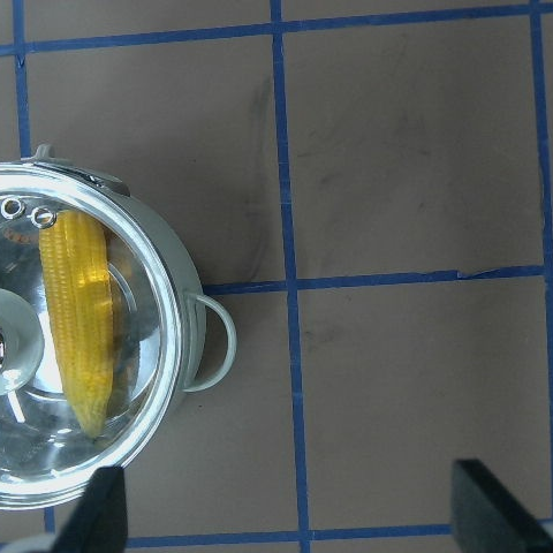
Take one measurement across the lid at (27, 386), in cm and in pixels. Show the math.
Physical span: about 24.2 cm
Endpoints: (27, 163), (27, 507)
Span in the image = 507 - 163 = 344 px
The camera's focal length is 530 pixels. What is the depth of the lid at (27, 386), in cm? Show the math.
Depth = focal length * physical span / span in the image = 530 * 24.2 / 344 = 37.3 cm
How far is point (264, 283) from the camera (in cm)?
49.3
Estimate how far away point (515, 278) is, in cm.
48.5
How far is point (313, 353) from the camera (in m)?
0.494
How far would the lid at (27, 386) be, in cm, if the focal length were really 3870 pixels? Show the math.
Depth = focal length * physical span / span in the image = 3870 * 24.2 / 344 = 272.2 cm
